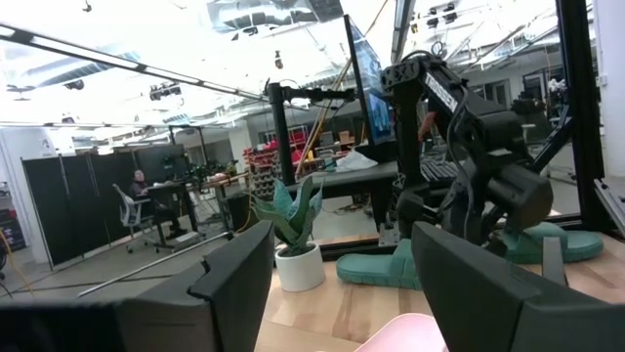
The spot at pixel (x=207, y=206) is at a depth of 468.3 centimetres.
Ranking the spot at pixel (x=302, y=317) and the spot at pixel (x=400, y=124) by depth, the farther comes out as the spot at pixel (x=400, y=124).
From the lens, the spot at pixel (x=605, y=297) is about 44.5 centimetres away.
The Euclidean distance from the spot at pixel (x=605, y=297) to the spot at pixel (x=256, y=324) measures 57.5 centimetres.
